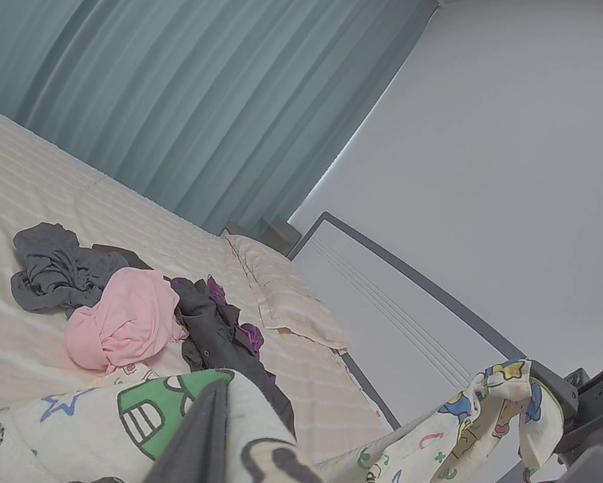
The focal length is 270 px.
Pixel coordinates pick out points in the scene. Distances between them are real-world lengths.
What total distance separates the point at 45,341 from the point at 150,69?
1435 millimetres

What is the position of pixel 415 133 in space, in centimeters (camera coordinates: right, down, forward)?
(65.5, -58.4, 142.4)

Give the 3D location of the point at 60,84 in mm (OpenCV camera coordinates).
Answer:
(-1196, -865, 883)

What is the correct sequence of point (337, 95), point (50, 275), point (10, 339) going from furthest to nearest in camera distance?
point (337, 95) > point (50, 275) > point (10, 339)

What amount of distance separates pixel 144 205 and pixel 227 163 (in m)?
0.66

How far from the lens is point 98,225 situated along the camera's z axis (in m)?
0.59

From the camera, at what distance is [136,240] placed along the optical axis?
2.223 ft

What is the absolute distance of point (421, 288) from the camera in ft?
3.34

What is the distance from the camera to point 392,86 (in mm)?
1756

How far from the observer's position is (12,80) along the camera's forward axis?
719mm

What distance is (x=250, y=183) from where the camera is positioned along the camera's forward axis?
66.04 inches

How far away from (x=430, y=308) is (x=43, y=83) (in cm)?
209.1

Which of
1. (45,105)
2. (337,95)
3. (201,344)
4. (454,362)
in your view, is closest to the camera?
(201,344)

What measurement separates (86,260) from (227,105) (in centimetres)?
130.9

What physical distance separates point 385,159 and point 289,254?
0.79m

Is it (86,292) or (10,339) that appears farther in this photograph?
(86,292)

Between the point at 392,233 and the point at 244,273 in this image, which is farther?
the point at 392,233

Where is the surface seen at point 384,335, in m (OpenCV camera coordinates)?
(0.333, 0.359, 1.021)

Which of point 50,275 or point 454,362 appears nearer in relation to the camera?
point 50,275

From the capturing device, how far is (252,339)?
58.2 centimetres

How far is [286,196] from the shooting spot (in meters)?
1.83

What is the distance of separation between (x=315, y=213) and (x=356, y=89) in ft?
2.95

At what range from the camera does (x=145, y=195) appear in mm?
1349
